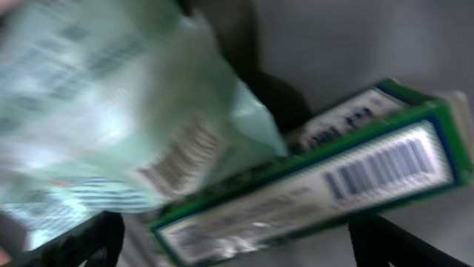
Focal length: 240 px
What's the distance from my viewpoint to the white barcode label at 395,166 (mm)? Approx. 58 mm
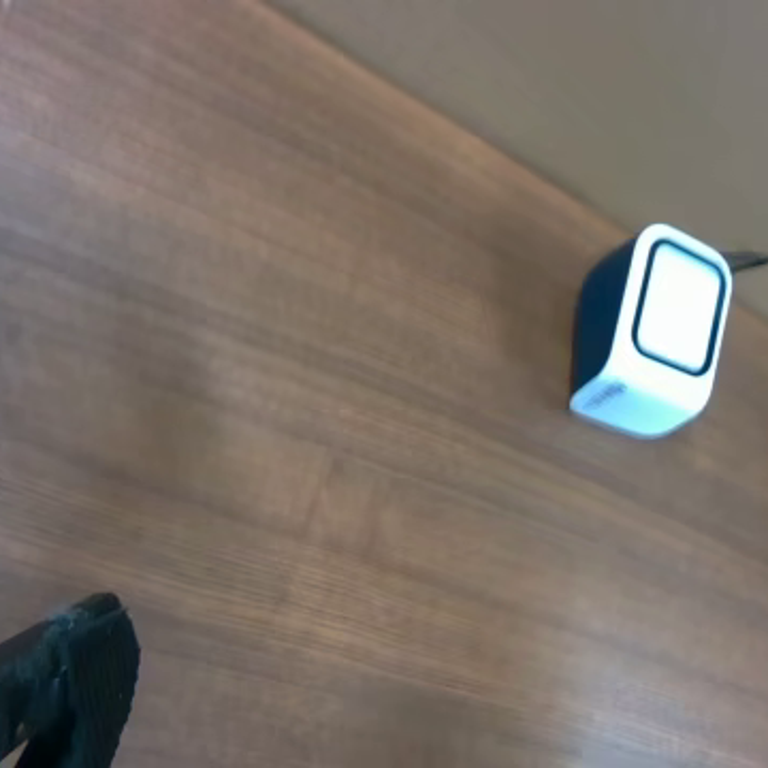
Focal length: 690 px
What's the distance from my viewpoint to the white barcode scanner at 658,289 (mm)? Approx. 455 mm
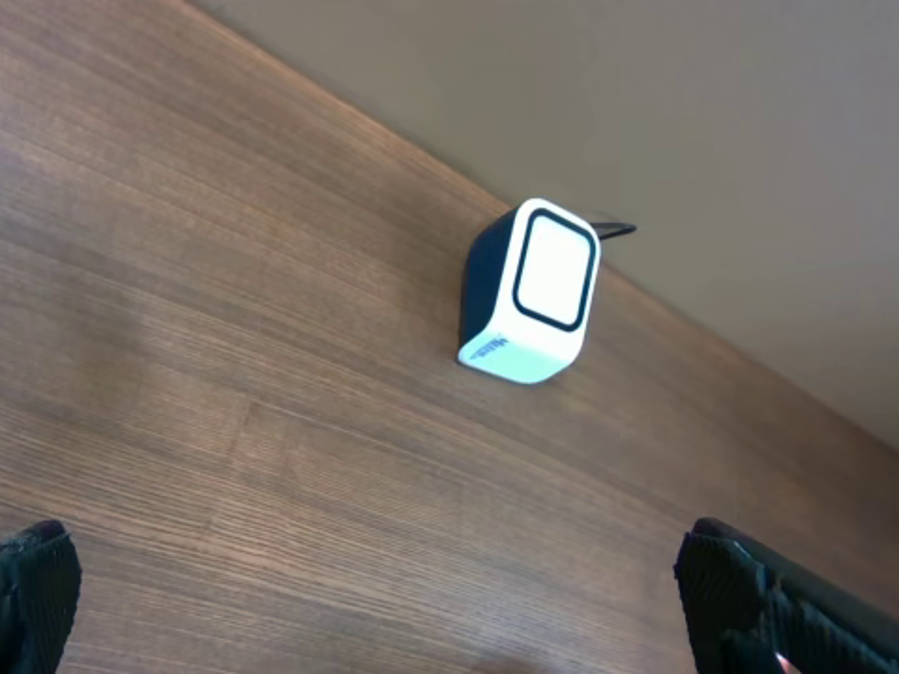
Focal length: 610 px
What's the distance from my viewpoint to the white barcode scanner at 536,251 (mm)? Approx. 456 mm
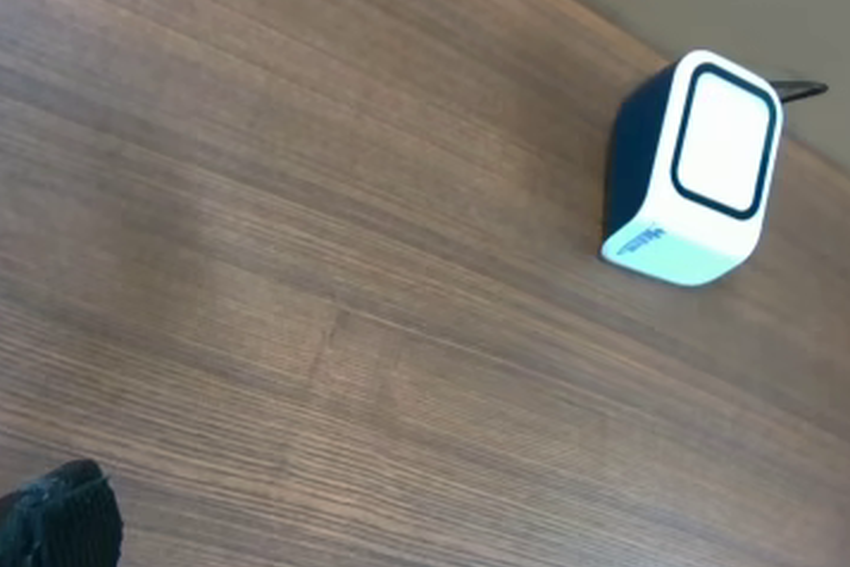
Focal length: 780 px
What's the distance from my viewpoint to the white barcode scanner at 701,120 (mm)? Approx. 456 mm
